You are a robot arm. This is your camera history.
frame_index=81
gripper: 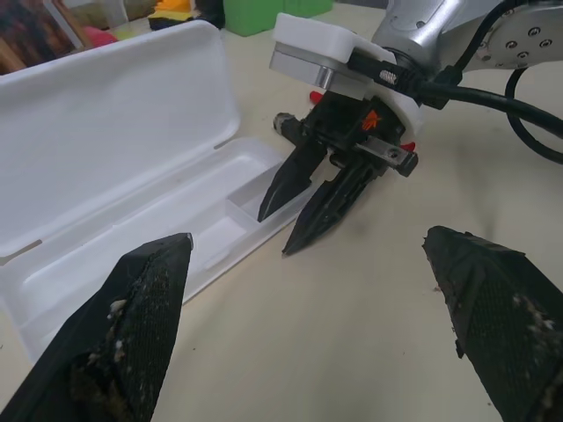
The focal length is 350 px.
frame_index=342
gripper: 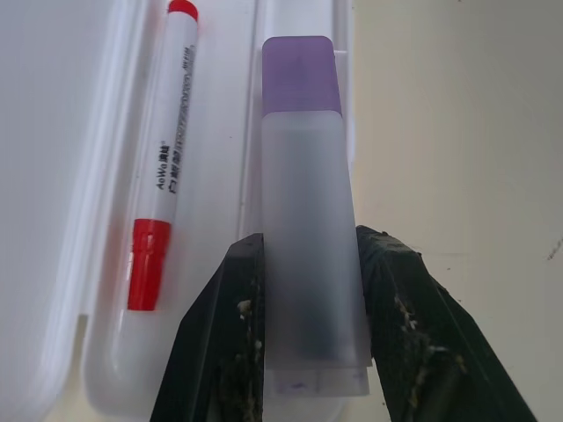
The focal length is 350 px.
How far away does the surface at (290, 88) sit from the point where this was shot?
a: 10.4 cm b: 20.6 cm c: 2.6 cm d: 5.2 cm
a
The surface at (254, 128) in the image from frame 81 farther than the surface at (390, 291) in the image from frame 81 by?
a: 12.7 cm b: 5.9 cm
a
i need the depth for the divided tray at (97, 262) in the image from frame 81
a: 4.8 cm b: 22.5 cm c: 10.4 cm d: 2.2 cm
b
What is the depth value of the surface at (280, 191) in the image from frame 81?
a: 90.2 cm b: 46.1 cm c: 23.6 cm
c
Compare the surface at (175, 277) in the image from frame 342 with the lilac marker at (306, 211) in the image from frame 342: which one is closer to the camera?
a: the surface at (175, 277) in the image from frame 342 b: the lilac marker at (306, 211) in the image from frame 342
b
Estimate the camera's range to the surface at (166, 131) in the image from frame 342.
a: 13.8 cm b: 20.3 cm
a
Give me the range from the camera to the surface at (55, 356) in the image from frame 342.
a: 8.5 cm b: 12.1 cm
b
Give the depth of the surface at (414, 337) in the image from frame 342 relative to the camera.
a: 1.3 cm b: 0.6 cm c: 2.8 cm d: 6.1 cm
d
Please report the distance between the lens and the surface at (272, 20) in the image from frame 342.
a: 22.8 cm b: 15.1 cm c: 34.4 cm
b
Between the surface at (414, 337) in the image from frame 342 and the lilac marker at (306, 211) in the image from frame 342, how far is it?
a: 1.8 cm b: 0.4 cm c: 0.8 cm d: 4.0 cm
d
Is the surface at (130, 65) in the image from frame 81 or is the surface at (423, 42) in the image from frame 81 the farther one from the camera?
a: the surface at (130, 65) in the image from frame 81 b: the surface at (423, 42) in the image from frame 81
a
